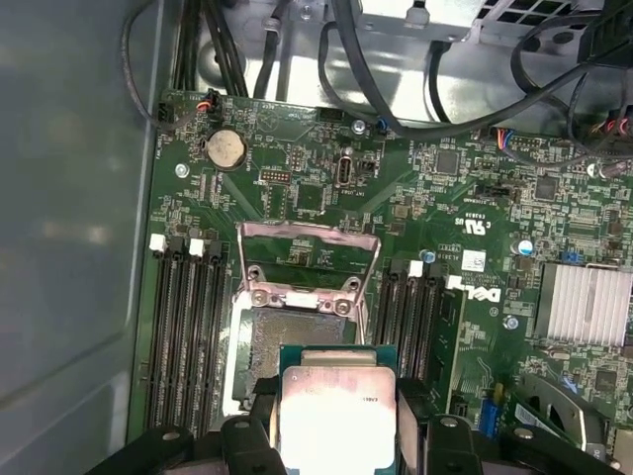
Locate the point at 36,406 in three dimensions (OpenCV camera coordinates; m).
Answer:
(-0.106, 0.062, 0.146)

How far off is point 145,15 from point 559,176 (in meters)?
0.239

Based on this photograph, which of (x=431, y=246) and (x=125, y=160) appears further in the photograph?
(x=431, y=246)

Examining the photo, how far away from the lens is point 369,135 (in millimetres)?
221

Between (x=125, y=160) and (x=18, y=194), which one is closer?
(x=18, y=194)

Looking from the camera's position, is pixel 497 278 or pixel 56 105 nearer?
pixel 56 105

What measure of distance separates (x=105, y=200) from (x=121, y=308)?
62 mm

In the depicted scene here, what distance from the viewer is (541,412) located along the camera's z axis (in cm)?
18.3

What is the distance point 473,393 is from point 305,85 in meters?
0.207

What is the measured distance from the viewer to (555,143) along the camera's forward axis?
22.3 centimetres

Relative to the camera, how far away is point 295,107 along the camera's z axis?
0.219m

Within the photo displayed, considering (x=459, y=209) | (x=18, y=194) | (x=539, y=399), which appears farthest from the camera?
(x=459, y=209)

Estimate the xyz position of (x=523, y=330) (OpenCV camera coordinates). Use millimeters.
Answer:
(121, 51, 227)

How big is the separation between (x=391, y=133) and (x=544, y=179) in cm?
9.2

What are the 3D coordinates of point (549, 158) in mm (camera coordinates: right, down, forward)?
(134, -48, 223)

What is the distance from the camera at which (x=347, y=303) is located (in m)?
0.218

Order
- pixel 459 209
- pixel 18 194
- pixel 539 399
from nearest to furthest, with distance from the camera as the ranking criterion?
pixel 18 194 < pixel 539 399 < pixel 459 209

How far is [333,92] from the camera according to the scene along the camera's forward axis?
0.232 metres

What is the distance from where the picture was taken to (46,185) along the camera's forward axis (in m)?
0.137

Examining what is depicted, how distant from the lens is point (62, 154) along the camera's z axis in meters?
0.144

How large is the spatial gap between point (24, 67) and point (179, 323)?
14.3cm

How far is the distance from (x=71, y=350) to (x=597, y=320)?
267 millimetres

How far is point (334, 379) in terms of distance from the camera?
0.459 feet
